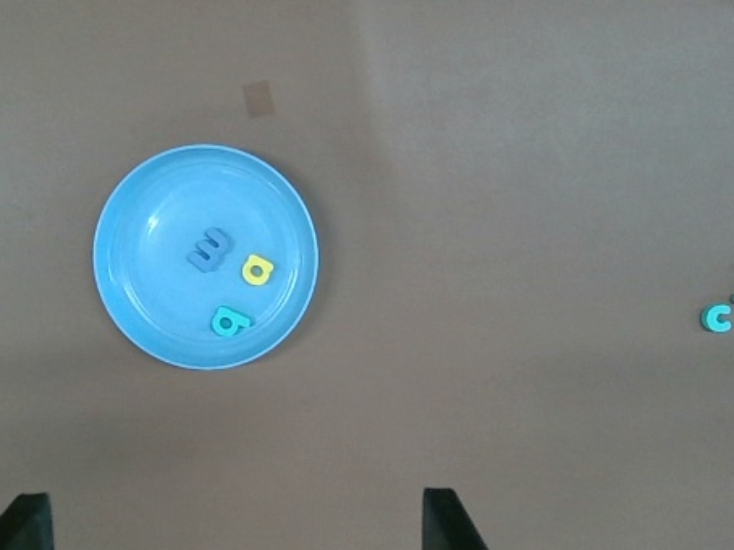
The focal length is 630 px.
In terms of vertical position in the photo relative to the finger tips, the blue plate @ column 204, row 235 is further up.
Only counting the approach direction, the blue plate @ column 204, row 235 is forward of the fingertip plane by 40.5 cm.
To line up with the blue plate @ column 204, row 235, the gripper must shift left.
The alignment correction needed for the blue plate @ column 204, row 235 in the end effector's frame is 5.8 cm left and 5.4 cm up.
